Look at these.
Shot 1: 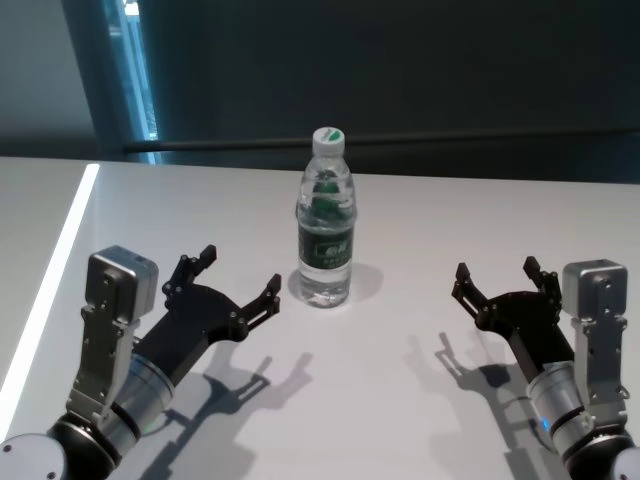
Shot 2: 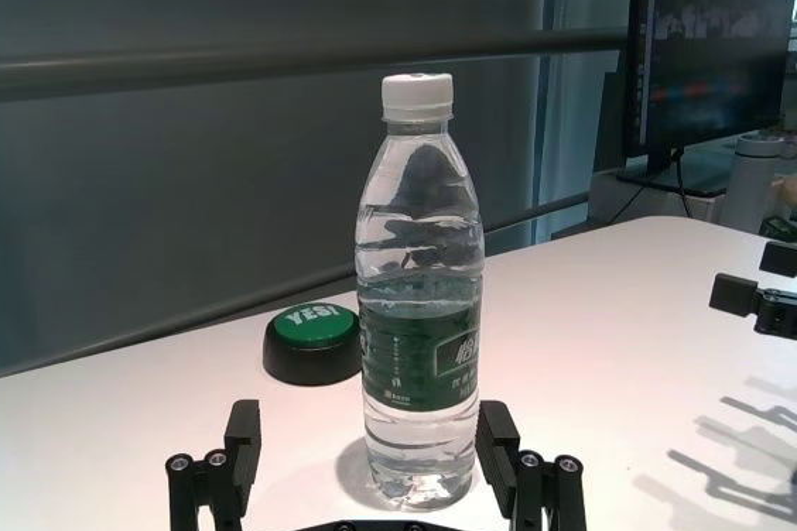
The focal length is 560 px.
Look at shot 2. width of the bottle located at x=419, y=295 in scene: 0.060 meters
